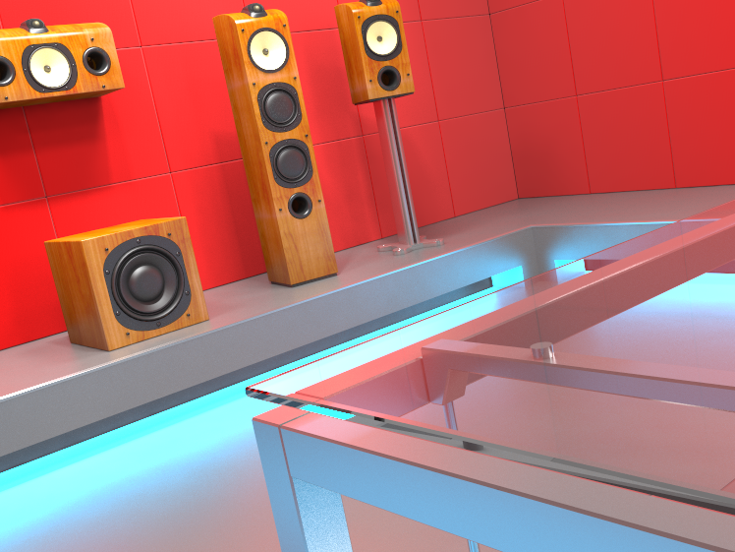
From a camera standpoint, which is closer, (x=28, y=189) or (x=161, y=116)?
(x=28, y=189)

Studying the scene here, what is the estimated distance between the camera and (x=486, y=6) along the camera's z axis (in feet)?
15.2

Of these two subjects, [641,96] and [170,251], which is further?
[641,96]

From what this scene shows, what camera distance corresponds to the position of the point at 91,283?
109 inches

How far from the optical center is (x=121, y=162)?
3.45 metres

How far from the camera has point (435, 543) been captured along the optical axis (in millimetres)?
1658

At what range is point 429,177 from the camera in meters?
4.42

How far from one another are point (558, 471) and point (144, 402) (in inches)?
101

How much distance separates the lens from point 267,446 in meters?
0.40

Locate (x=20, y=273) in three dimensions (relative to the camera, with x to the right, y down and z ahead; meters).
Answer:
(-1.25, -0.01, 3.23)

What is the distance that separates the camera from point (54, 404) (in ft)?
8.26

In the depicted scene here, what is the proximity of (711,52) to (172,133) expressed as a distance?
7.62ft

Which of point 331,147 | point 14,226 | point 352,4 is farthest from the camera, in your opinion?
point 331,147

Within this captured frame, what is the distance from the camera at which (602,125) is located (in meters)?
4.27

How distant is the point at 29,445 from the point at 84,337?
1.74 ft

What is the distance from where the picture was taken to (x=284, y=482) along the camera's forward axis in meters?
0.40

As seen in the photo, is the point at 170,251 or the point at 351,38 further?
the point at 351,38

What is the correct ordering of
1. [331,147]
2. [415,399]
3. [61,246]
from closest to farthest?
[415,399] < [61,246] < [331,147]

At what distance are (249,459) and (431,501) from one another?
2073 millimetres

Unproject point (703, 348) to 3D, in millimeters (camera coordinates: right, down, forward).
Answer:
(130, 28, 331)

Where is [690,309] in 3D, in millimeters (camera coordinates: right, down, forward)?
(146, 15, 388)

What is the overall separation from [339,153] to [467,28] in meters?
1.09

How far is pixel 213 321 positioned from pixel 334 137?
4.57 feet
